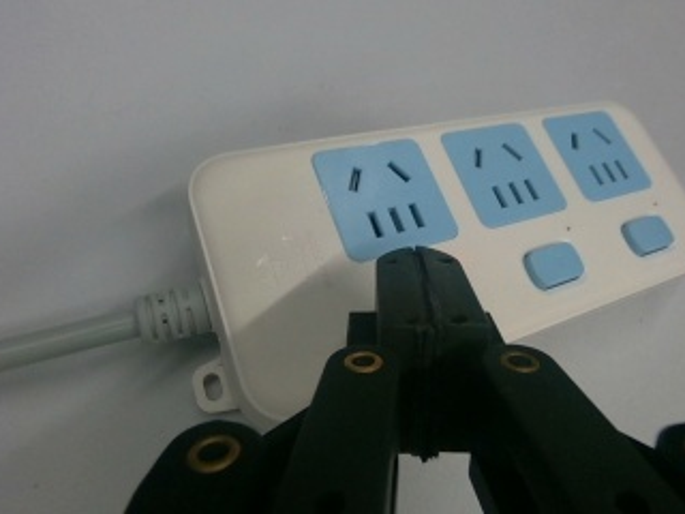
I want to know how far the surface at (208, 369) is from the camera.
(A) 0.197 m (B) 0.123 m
(B)
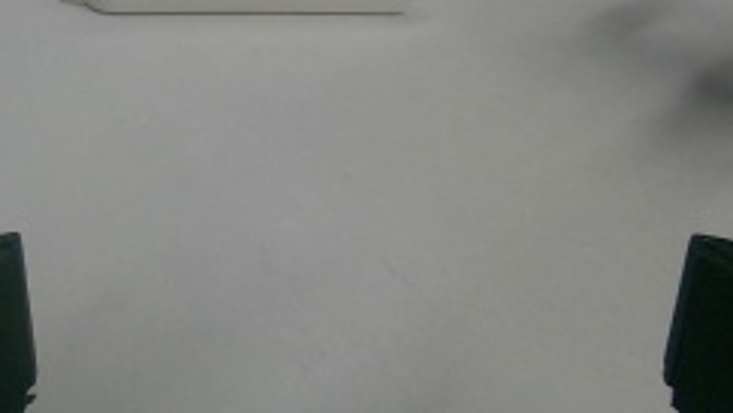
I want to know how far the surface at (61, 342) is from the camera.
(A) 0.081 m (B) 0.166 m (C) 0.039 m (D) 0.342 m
(B)
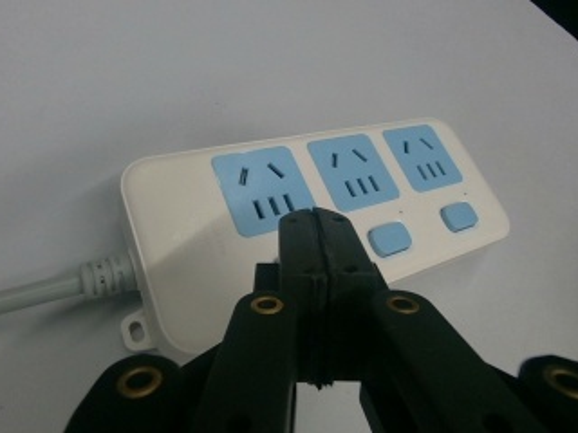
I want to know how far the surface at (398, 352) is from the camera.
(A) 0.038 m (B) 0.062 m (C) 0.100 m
(B)
